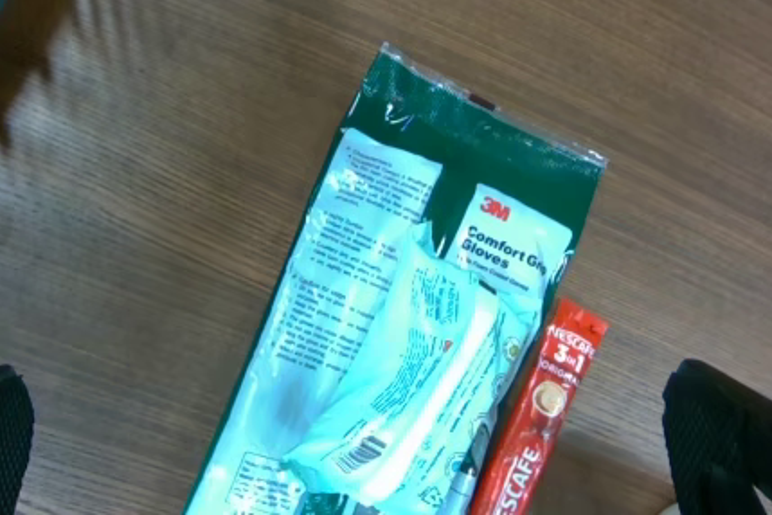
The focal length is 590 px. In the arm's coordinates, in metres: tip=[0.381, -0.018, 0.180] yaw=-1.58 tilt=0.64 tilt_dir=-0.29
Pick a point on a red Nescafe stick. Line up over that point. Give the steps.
Red Nescafe stick: pixel (578, 328)
Spot straight below the gripper: (282, 323)
Error right in the picture ~ 0.155 m
Error up in the picture ~ -0.005 m
Picture right, in the arm's axes = (cos(yaw), sin(yaw)) = (cos(-1.58), sin(-1.58)) = (-0.009, -1.000)
Picture up, in the arm's axes = (-sin(yaw), cos(yaw)) = (1.000, -0.009)
Move = error right * picture right + error up * picture up = 0.155 * (-0.009, -1.000) + (-0.005) * (1.000, -0.009) = (-0.006, -0.155) m
New position = tip + move = (0.381, -0.018) + (-0.006, -0.155) = (0.375, -0.173) m
Length of the move = sqrt((-0.006)**2 + (-0.155)**2) = 0.155 m
Lined up before the move (within 0.02 m)? 0.155 >= 0.02, so no
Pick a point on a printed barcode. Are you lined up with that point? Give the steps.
Printed barcode: pixel (366, 452)
Spot straight below the gripper: (282, 323)
Error right in the picture ~ 0.033 m
Error up in the picture ~ -0.051 m
Picture right, in the arm's axes = (cos(yaw), sin(yaw)) = (cos(-1.58), sin(-1.58)) = (-0.009, -1.000)
Picture up, in the arm's axes = (-sin(yaw), cos(yaw)) = (1.000, -0.009)
Move = error right * picture right + error up * picture up = 0.033 * (-0.009, -1.000) + (-0.051) * (1.000, -0.009) = (-0.051, -0.033) m
New position = tip + move = (0.381, -0.018) + (-0.051, -0.033) = (0.330, -0.051) m
Length of the move = sqrt((-0.051)**2 + (-0.033)**2) = 0.061 m
Lined up (within 0.02 m)? 0.061 >= 0.02, so no
